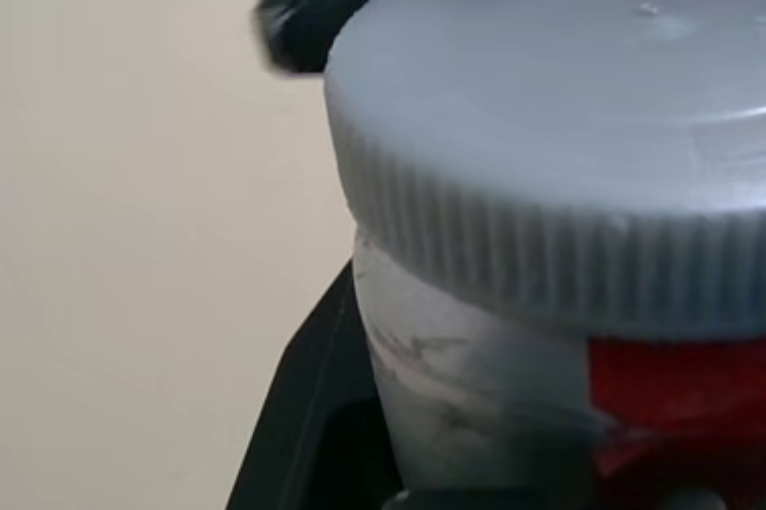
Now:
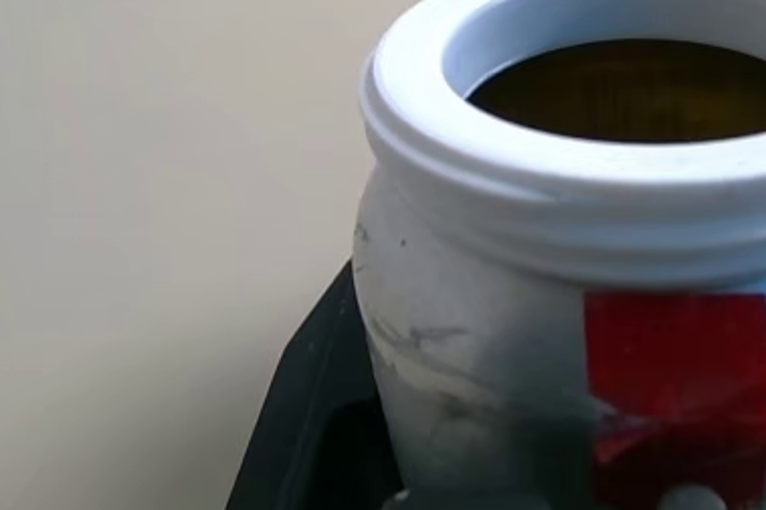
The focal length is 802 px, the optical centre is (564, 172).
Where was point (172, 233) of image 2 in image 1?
[273, 217]
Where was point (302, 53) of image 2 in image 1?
hidden
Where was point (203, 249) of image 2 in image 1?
[301, 233]
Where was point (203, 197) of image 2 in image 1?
[300, 183]
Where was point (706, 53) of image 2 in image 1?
moved
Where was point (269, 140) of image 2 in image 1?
hidden
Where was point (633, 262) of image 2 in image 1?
moved
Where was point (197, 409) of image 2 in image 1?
hidden
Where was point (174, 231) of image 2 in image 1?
[275, 215]
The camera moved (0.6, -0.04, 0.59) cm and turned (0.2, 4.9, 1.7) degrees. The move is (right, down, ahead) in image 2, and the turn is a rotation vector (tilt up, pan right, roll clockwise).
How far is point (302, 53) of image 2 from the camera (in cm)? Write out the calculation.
In image 1: hidden, so can't triangulate
Depth ≈ 43.3 cm
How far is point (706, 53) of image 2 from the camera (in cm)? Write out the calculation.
In image 1: it moved, so can't triangulate
Depth ≈ 9.7 cm
